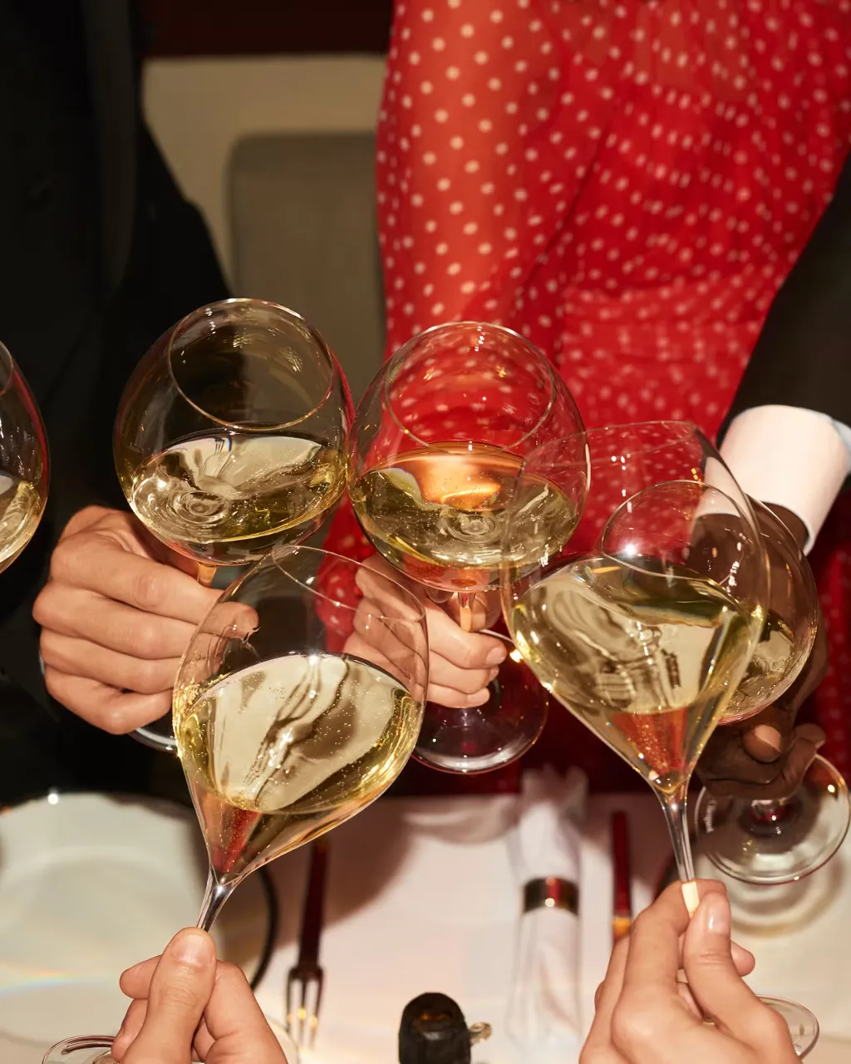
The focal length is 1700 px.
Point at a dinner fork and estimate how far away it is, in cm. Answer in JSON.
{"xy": [307, 956], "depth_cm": 80.4}
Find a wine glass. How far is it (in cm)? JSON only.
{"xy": [646, 608], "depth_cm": 64.8}
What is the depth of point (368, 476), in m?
0.71
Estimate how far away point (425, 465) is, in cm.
72.2
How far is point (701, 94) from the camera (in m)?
1.03
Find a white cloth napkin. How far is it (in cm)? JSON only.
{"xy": [548, 926], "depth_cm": 80.7}
